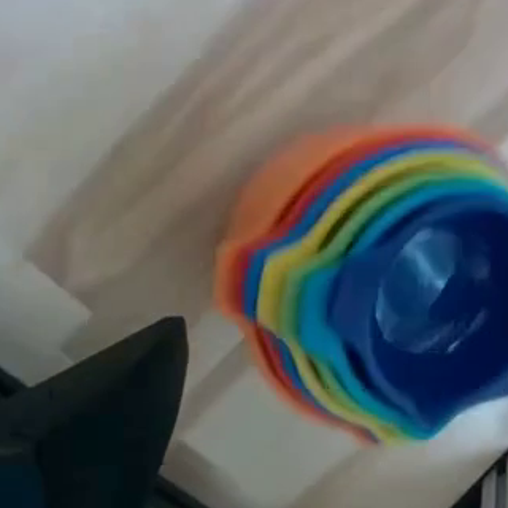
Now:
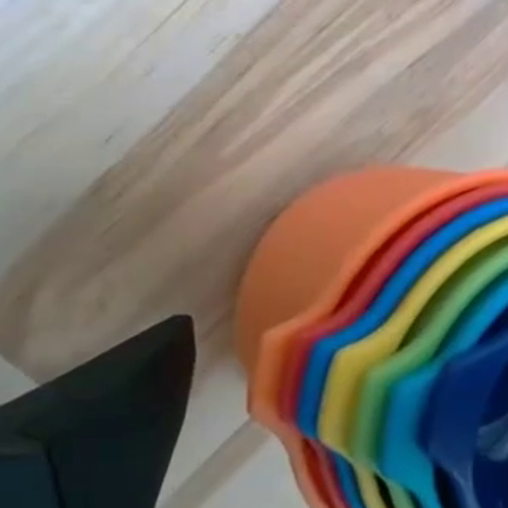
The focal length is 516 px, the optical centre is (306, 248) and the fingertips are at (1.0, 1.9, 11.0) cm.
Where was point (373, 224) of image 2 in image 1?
[305, 167]
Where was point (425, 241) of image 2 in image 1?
[338, 177]
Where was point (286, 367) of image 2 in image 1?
[234, 271]
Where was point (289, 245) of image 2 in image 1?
[261, 192]
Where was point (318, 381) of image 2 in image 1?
[255, 280]
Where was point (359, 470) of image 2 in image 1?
[293, 350]
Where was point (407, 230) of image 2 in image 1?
[326, 170]
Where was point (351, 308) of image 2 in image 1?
[282, 227]
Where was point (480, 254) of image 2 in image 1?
[378, 185]
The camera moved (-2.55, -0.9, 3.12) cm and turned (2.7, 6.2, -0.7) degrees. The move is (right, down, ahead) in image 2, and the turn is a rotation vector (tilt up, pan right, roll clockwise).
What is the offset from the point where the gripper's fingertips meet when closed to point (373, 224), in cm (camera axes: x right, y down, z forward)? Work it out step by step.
In image 1: (305, 167)
Lens distortion: small
Corrected for the turn = (305, 167) rotated by (-2.7, -6.2, 0.7) degrees = (250, 191)
Shift in x = 250 - 373 = -123 px
Pixels from centre = 250 - 306 = -56 px
Depth = (focal length * move right - pixels from centre * move ahead) / shift = (516 * (-2.55) - (-56) * 3.12) / (-123) = (-1315.8 - (-174.72)) / (-123) = -1141.08 / (-123) = 9.3 cm
Right of the camera = (x - centre x) * depth / focal length = (373 - 306) * 9.3 / 516 = 1.2 cm
Down from the camera = (y - centre y) * depth / focal length = (224 - 248) * 9.3 / 516 = -0.4 cm
Offset = (right, down, depth) - fingertips = (1.2, -0.4, 9.3) - (1.0, 1.9, 11.0) = (0.2, -2.3, -1.7) cm
Between the fingers? no
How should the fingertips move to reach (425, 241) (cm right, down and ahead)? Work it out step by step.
In image 1: (338, 177)
Lens distortion: small
Corrected for the turn = (338, 177) rotated by (-2.7, -6.2, 0.7) degrees = (283, 202)
Shift in x = 283 - 425 = -142 px
Pixels from centre = 283 - 306 = -23 px
Depth = (focal length * move right - pixels from centre * move ahead) / shift = (516 * (-2.55) - (-23) * 3.12) / (-142) = (-1315.8 - (-71.76)) / (-142) = -1244.04 / (-142) = 8.8 cm
Right of the camera = (x - centre x) * depth / focal length = (425 - 306) * 8.8 / 516 = 2.0 cm
Down from the camera = (y - centre y) * depth / focal length = (241 - 248) * 8.8 / 516 = -0.1 cm
Offset = (right, down, depth) - fingertips = (2.0, -0.1, 8.8) - (1.0, 1.9, 11.0) = (1.0, -2.0, -2.2) cm
Between the fingers? no
